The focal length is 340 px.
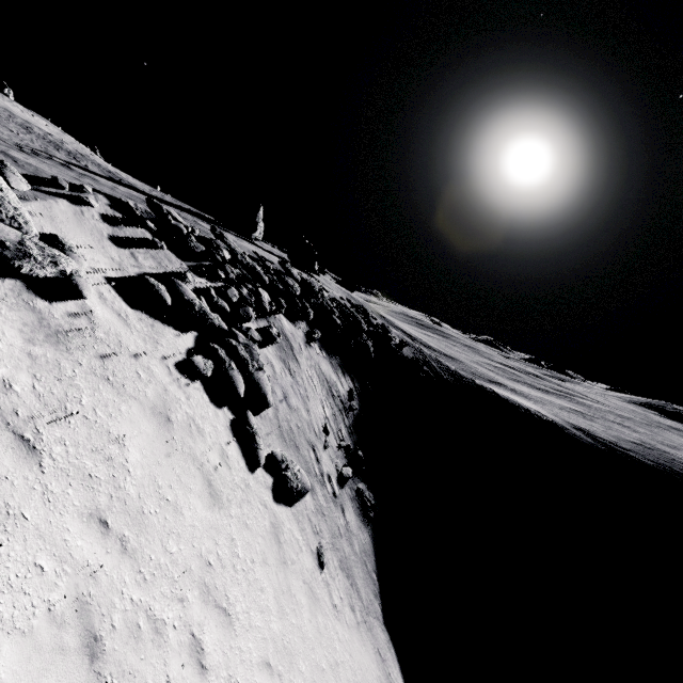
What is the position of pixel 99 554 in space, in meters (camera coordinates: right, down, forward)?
(-3.87, 3.41, 5.47)

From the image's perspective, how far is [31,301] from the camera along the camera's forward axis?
675 cm

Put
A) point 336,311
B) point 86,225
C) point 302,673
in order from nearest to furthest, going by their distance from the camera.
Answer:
point 302,673 → point 86,225 → point 336,311

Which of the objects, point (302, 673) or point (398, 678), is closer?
point (302, 673)

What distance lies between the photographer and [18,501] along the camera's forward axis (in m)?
4.80

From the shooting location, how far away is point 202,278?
47.6ft

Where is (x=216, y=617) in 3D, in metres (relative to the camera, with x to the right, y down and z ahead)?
(-2.59, 5.69, 7.04)

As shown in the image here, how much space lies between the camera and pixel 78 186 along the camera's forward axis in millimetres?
11188

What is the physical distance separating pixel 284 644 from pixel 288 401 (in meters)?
8.44

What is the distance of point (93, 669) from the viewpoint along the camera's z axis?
15.2ft

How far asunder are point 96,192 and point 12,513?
1200 cm

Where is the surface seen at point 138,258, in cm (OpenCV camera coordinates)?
(-687, -280, 1155)

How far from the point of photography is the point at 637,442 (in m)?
59.4

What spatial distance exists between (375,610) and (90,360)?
1432 cm

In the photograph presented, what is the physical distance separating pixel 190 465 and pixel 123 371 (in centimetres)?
275

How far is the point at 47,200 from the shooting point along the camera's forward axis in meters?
9.20

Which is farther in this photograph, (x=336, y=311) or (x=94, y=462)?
(x=336, y=311)

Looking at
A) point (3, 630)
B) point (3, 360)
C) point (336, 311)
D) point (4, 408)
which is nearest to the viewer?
point (3, 630)

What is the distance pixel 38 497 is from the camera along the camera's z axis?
5059 millimetres

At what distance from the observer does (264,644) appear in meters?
7.97

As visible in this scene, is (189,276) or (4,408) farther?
(189,276)

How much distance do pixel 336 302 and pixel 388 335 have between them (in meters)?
6.90

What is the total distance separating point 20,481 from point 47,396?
1615 millimetres
